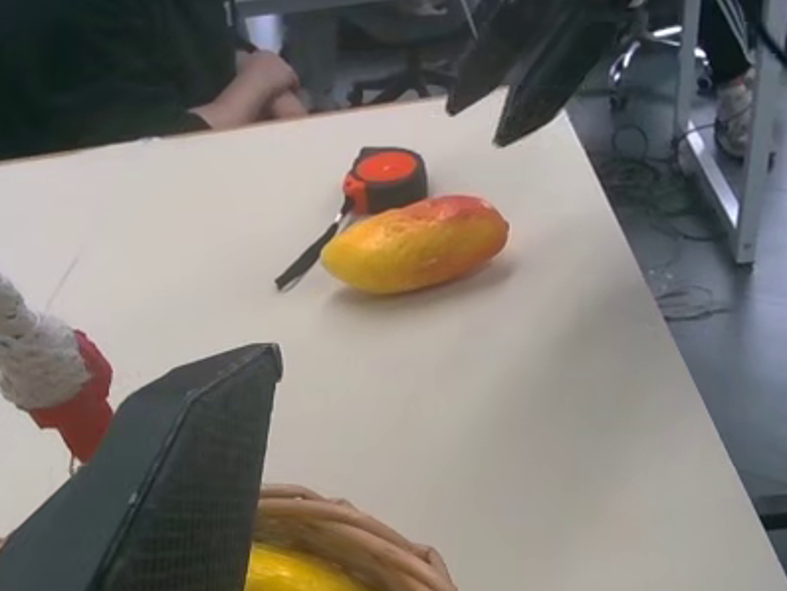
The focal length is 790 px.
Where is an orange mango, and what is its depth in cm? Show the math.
Position in the image: (429, 242)
Endpoints: (332, 273), (504, 219)
Apparent size = √((504 − 332)² + (273 − 219)²) = 180 px
True size ≈ 11.3 cm
Depth = focal length × true size / apparent size = 790 × 11.3 / 180 = 49.6 cm
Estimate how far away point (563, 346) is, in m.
0.45
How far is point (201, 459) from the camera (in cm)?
7.5
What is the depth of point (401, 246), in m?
0.48
